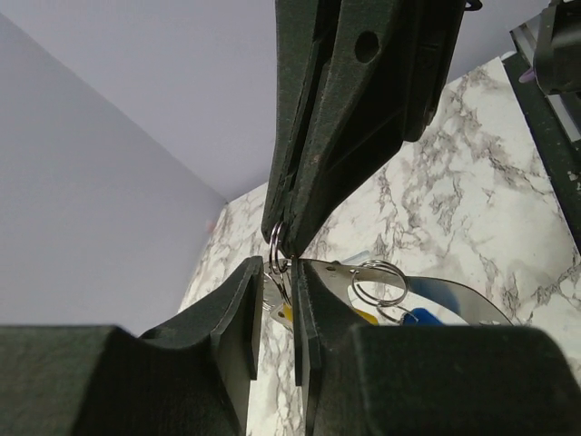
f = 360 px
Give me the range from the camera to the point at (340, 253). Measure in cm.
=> About 53.1 cm
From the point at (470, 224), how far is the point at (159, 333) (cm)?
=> About 41.5 cm
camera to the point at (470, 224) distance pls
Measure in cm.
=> About 40.9 cm
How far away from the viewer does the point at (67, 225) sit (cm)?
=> About 67.1 cm
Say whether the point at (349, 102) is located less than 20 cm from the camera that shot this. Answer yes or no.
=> Yes
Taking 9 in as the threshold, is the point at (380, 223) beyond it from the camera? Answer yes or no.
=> Yes
